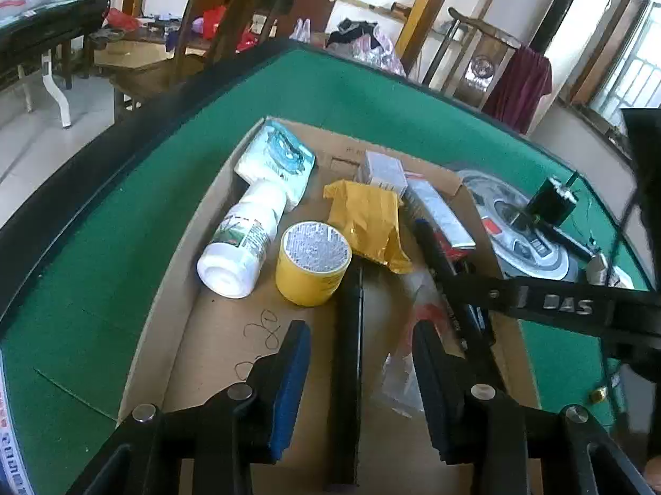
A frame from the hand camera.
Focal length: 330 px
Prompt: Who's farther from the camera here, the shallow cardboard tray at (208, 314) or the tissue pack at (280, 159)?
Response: The tissue pack is farther.

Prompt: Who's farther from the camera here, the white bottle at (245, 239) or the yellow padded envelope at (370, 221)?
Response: The yellow padded envelope is farther.

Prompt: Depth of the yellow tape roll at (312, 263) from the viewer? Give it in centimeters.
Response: Maybe 16.3 centimeters.

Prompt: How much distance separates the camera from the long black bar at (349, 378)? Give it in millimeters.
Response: Around 151 millimeters.

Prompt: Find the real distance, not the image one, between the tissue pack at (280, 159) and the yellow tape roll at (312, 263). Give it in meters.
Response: Best guess: 0.096 meters.

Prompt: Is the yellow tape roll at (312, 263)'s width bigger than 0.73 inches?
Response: yep

